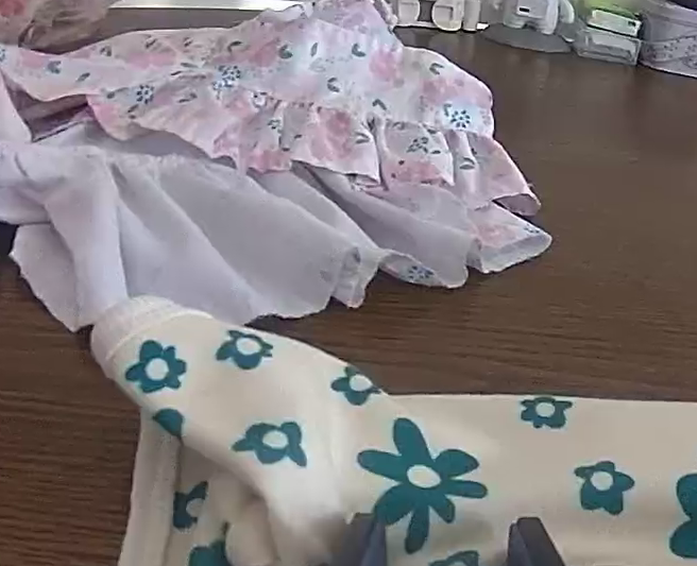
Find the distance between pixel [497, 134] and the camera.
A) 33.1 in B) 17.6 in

B

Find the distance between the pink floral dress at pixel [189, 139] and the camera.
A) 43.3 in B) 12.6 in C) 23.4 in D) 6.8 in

B

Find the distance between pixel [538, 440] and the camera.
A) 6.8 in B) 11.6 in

A

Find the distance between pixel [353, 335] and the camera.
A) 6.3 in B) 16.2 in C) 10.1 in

C

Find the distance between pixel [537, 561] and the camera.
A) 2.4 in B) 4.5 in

B

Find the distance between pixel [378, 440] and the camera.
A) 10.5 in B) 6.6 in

B

